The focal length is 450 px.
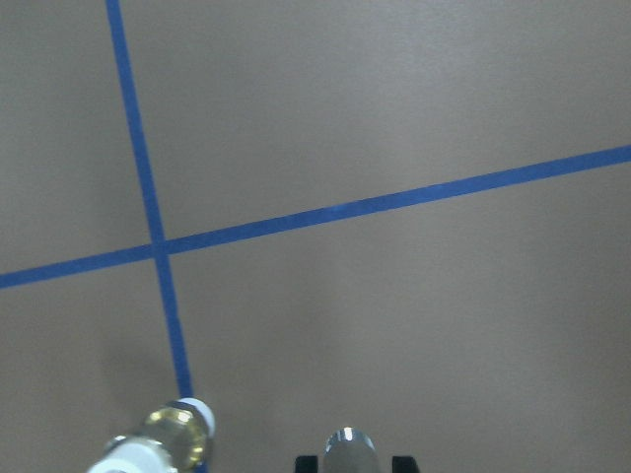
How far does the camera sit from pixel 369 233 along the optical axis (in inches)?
11.85

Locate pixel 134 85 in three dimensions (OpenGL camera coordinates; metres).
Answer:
(-0.129, 0.107, -0.323)

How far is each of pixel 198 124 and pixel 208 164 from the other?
2.9 centimetres

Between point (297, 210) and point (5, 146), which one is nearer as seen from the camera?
point (297, 210)

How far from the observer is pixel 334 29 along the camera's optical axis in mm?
311

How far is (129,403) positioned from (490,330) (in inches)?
9.68

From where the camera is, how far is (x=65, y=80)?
0.329 metres

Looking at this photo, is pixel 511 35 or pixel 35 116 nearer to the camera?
pixel 511 35

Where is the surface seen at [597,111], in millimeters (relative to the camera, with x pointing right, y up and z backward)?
(182, 79, -291)

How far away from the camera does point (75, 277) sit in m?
0.320

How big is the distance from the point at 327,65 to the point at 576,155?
0.566ft

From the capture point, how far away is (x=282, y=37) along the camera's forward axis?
1.032ft

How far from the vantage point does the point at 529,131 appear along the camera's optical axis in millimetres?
295

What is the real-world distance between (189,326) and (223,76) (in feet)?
0.573

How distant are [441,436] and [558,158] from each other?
19.3 centimetres

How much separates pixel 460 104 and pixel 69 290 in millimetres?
297

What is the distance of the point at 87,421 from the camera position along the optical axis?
0.314m

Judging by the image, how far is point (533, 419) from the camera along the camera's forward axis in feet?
0.931

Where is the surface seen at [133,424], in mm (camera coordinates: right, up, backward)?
(-124, -129, -310)

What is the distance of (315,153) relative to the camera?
308 mm

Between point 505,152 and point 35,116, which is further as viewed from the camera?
point 35,116
